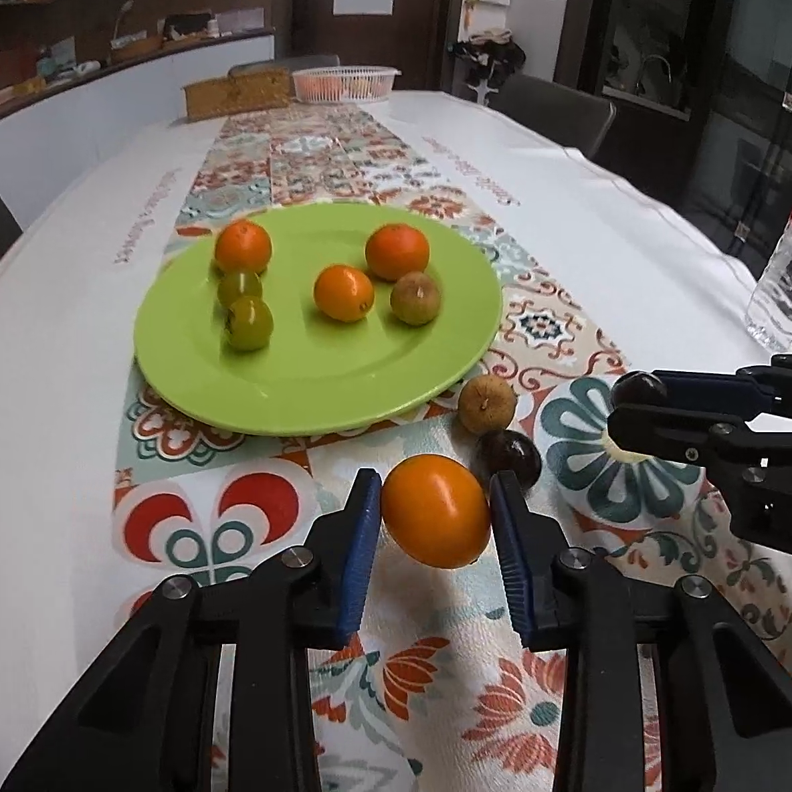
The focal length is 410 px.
[INFO] dist the green plate located at (323, 376) to the orange fruit located at (434, 509): 0.111 meters.
[INFO] the orange fruit located at (434, 509) physical width: 0.029 meters.
[INFO] spatial distance the brown fruit located at (486, 401) to the white basket located at (315, 83): 0.938 meters.
